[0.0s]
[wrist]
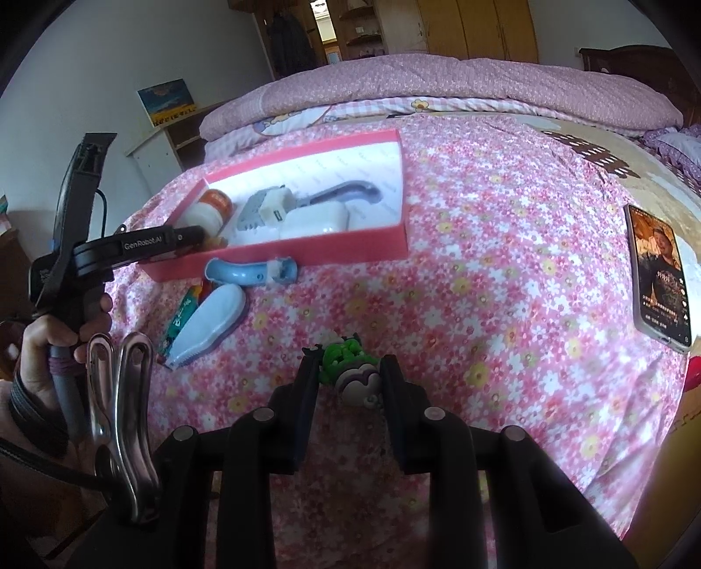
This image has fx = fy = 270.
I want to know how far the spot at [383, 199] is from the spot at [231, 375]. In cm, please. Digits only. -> 18.8
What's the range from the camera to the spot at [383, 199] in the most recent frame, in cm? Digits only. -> 22.9
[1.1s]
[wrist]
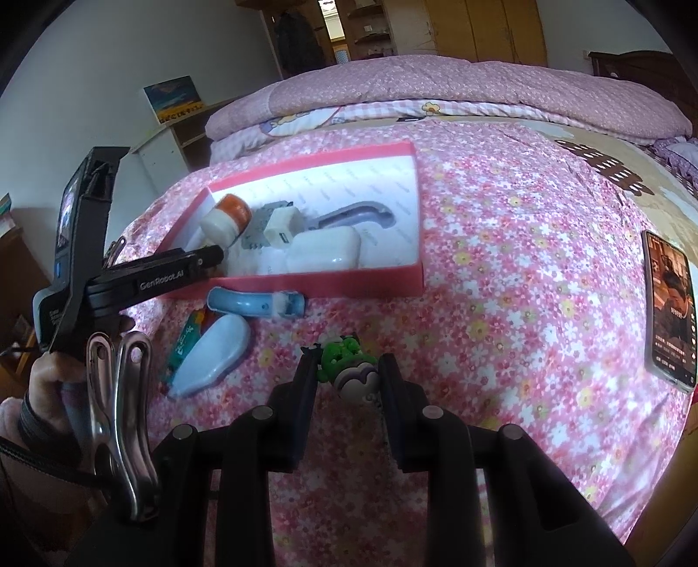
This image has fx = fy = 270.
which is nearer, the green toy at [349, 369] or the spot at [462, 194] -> green toy at [349, 369]
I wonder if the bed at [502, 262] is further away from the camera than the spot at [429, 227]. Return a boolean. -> false
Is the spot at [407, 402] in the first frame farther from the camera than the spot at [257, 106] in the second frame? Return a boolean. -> false
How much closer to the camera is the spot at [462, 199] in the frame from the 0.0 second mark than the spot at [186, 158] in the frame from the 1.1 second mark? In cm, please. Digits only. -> 91.4
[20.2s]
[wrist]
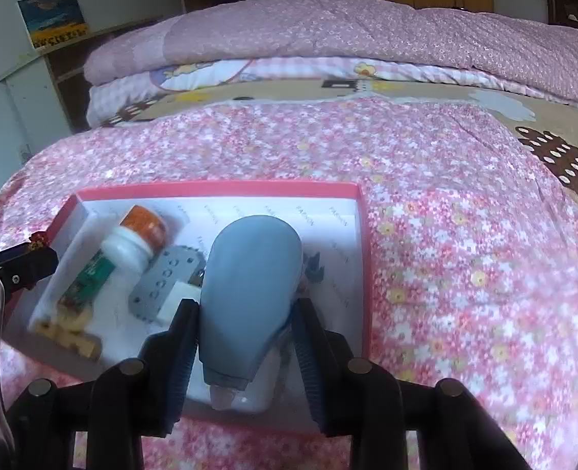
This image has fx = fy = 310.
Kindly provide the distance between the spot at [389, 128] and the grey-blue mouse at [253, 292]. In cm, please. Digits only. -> 35.6
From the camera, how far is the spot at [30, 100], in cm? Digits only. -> 99.4
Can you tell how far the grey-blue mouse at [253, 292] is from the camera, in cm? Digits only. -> 11.9
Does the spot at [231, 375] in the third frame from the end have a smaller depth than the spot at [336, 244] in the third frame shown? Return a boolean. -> true
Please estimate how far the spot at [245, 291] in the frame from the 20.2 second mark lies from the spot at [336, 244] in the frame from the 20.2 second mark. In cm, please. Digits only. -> 12.7
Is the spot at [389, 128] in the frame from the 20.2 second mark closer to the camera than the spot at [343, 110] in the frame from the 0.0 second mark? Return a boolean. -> true
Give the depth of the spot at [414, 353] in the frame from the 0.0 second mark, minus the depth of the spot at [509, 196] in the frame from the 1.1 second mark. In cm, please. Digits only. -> -6.6
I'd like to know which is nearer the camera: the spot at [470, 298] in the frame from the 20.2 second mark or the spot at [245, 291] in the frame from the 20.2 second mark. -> spot at [245, 291] in the frame from the 20.2 second mark
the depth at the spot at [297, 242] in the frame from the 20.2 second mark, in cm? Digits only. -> 13.3
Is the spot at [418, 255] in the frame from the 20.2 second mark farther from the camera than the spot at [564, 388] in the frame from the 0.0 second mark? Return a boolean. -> true
